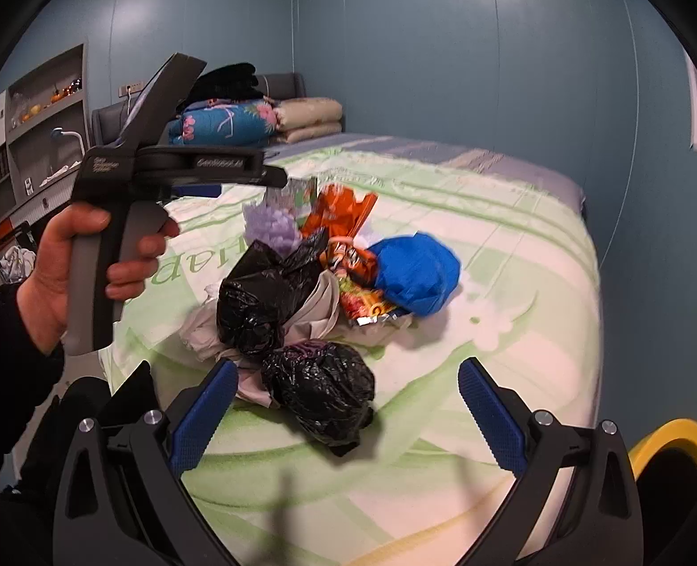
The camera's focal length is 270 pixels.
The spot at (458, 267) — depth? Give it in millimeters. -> roughly 265mm
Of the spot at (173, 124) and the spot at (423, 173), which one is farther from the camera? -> the spot at (173, 124)
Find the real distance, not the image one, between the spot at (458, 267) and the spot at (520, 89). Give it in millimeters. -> roughly 1548mm
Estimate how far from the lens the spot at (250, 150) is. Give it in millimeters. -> roughly 153mm
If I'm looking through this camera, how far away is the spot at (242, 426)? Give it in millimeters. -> roughly 163mm
